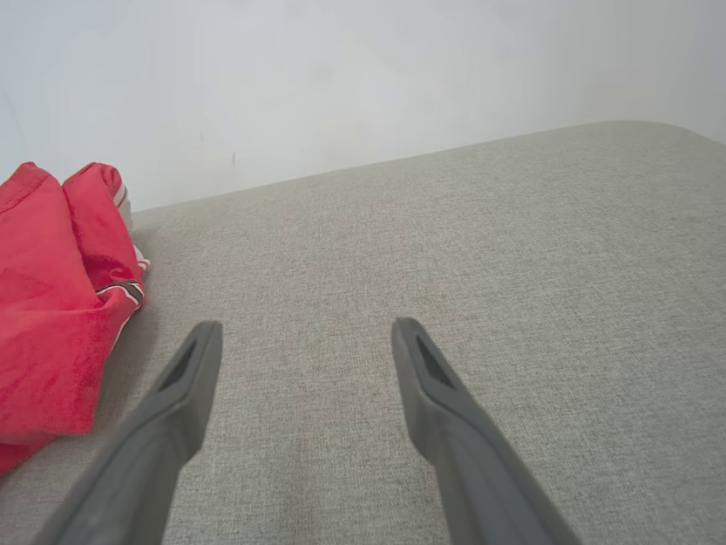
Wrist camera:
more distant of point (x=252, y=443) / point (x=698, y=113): point (x=698, y=113)
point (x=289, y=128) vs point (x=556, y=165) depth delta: 23 cm
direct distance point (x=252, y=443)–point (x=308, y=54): 52 cm
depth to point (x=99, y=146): 59 cm
